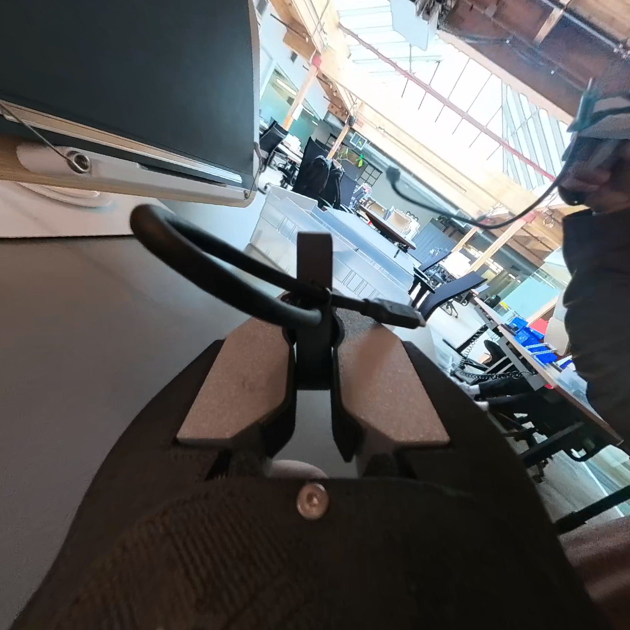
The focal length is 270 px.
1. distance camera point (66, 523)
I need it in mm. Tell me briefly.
Point (66, 523) has a depth from the camera of 114 millimeters.
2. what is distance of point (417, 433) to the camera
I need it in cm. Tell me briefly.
In this image, the depth of point (417, 433) is roughly 7 centimeters.
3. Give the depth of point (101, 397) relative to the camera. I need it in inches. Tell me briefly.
From the lens, point (101, 397) is about 6 inches away.
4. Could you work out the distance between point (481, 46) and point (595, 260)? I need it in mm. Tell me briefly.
The estimated distance from point (595, 260) to point (481, 46) is 4357 millimeters.
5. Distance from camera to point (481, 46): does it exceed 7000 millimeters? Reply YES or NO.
NO.
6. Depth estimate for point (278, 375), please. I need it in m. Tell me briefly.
From where the picture was taken, point (278, 375) is about 0.08 meters away.
